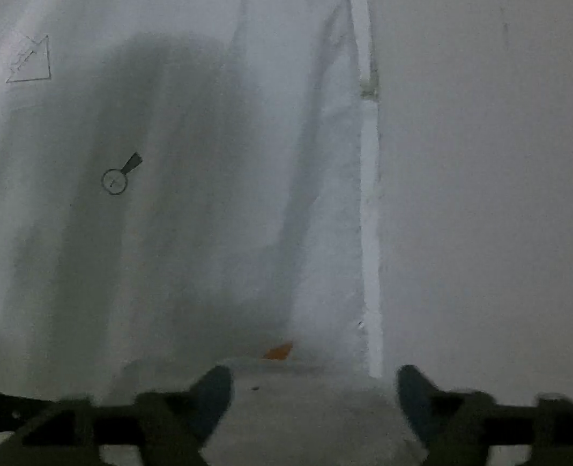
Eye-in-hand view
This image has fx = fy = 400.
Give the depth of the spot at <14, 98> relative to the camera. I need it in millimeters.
358 millimetres

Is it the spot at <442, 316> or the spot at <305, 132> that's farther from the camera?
The spot at <305, 132>

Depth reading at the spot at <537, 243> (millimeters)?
148 millimetres

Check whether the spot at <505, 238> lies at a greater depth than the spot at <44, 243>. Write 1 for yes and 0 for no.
0

